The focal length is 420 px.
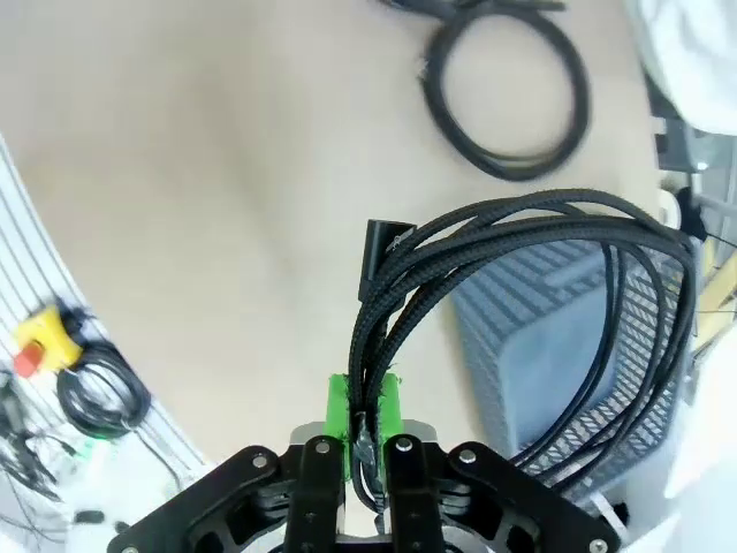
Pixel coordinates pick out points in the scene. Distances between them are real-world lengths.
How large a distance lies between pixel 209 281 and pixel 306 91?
0.577ft

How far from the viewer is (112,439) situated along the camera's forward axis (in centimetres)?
50.5

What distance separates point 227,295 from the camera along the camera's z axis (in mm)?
346

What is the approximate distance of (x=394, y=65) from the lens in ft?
0.972

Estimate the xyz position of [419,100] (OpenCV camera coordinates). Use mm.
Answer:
(41, -151, 312)

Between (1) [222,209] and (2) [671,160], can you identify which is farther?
(2) [671,160]

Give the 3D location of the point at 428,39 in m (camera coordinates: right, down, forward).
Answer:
(0.048, -0.199, 0.292)

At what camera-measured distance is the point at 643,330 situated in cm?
40.2

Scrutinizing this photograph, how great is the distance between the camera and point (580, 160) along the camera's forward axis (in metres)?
0.361

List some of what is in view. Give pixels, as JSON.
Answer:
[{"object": "braided cable", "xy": [518, 237]}]

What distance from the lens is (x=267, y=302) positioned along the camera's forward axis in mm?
356

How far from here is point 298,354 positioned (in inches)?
15.11

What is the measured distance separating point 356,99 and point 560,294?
215 mm

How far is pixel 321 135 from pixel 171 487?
0.600 meters

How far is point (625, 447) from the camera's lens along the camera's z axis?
437 mm

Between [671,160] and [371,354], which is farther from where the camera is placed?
[671,160]

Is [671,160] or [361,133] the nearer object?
[361,133]

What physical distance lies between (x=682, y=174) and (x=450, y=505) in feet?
6.309
